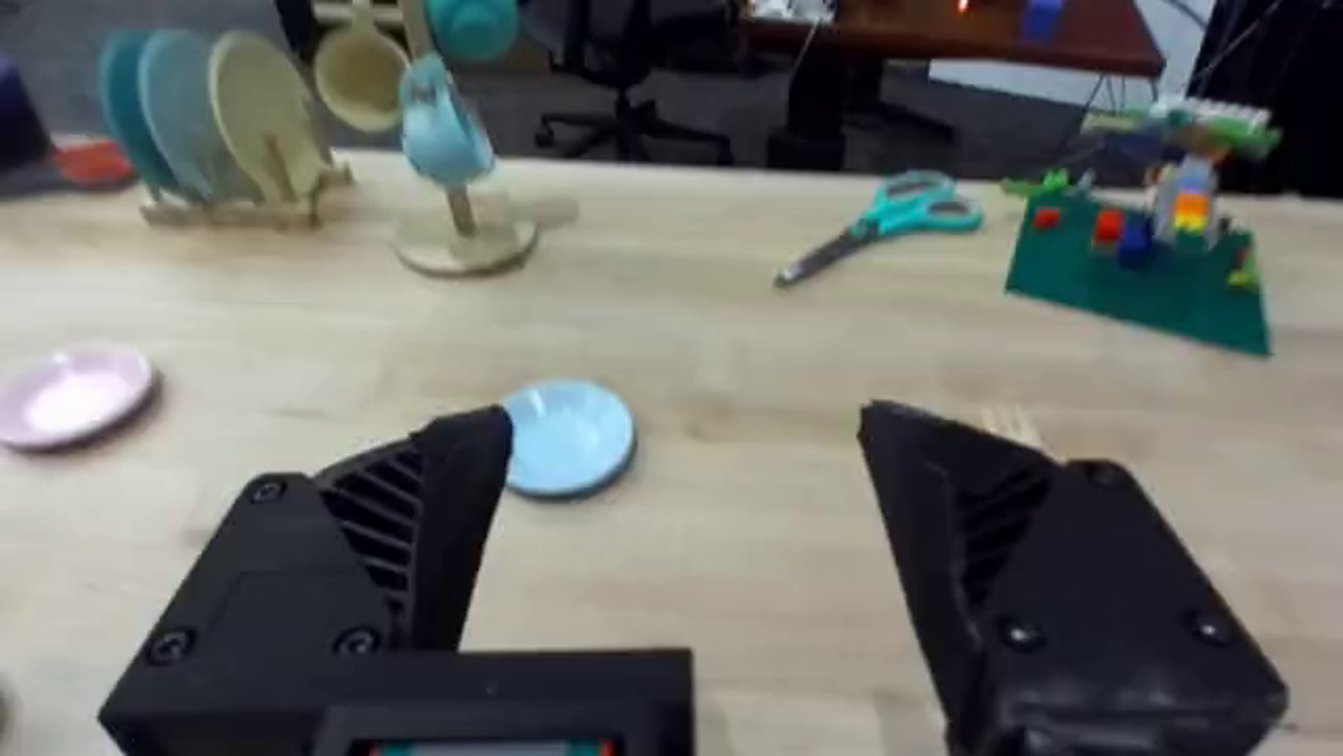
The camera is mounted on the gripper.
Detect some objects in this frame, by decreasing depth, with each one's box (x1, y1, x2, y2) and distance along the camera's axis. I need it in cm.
brown wooden desk: [743, 0, 1165, 170]; 139.2 cm
teal scissors: [774, 170, 982, 288]; 60.0 cm
wooden mug stand: [395, 0, 537, 277]; 54.8 cm
cream plate: [210, 32, 325, 202]; 54.3 cm
green lego baseplate: [1005, 193, 1272, 357]; 53.0 cm
light blue plate: [138, 29, 258, 202]; 52.8 cm
light blue plate: [99, 32, 176, 191]; 51.2 cm
cream mug: [313, 0, 409, 132]; 45.9 cm
blue mug: [399, 55, 495, 187]; 45.3 cm
pink plate: [0, 344, 155, 449]; 43.1 cm
light blue plate: [502, 380, 634, 498]; 41.4 cm

